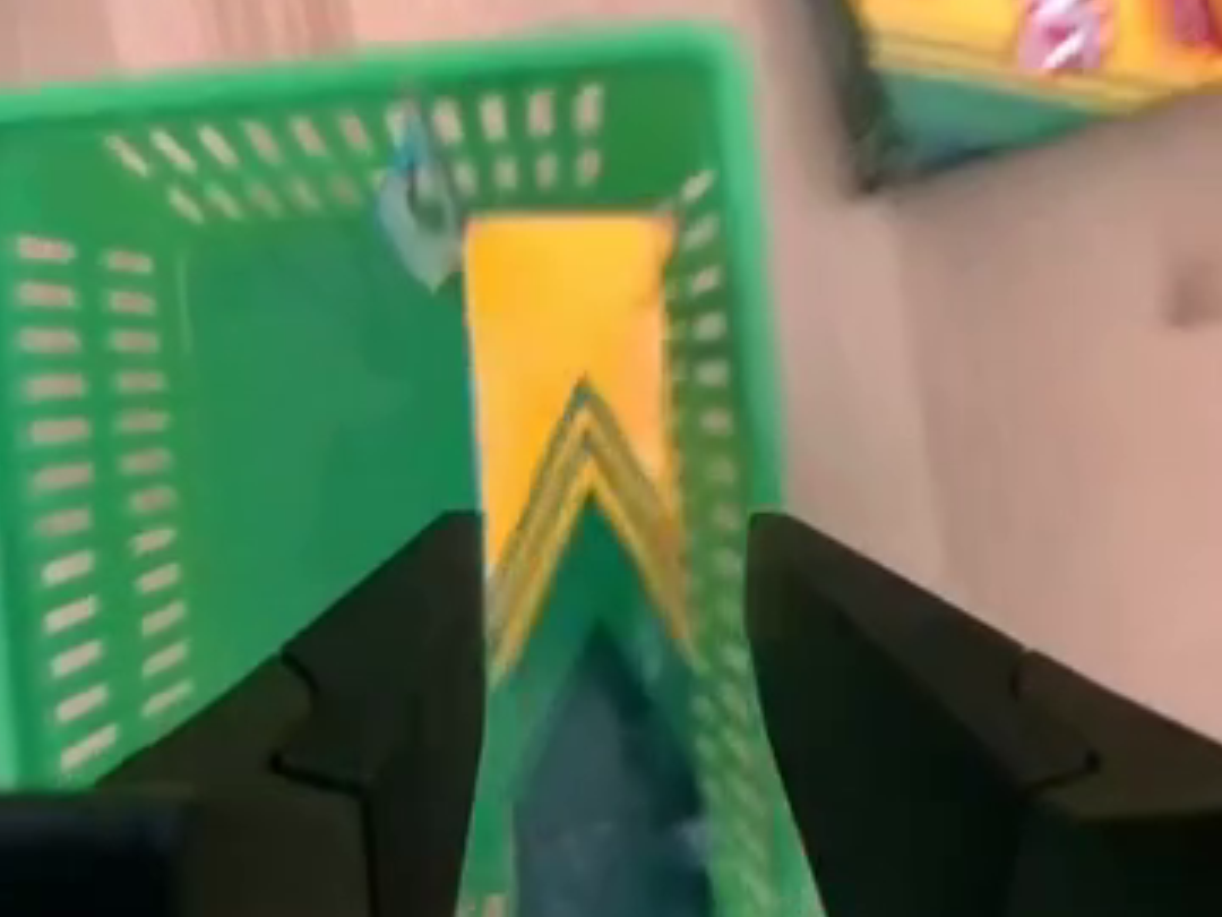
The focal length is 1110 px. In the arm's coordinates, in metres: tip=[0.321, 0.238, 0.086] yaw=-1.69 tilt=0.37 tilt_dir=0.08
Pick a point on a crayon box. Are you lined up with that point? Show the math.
Crayon box: at (582, 504)
Spot straight below the gripper: (630, 558)
Gap right in the image ≈ -0.005 m
Gap up in the image ≈ 0.005 m
Image right, in the arm's axes = (cos(yaw), sin(yaw)) = (cos(-1.69), sin(-1.69)) = (-0.119, -0.993)
Image up, in the arm's axes = (-sin(yaw), cos(yaw)) = (0.993, -0.119)
Move = gap right * image right + gap up * image up = -0.005 * (-0.119, -0.993) + 0.005 * (0.993, -0.119) = (0.006, 0.004) m
New position = tip + move = (0.321, 0.238) + (0.006, 0.004) = (0.327, 0.242) m
Distance to move = sqrt(0.006^2 + 0.004^2) = 0.007 m
Lined up (within 0.02 m)? 0.007 < 0.02, so yes
